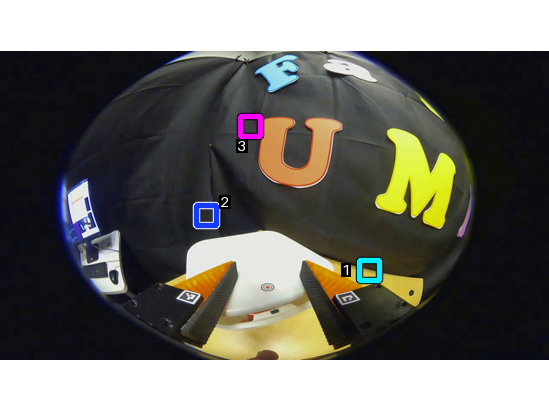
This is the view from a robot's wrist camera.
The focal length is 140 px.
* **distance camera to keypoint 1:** 17.0 in
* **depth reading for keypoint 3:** 18.8 in
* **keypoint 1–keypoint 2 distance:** 34.6 in
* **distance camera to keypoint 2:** 27.7 in
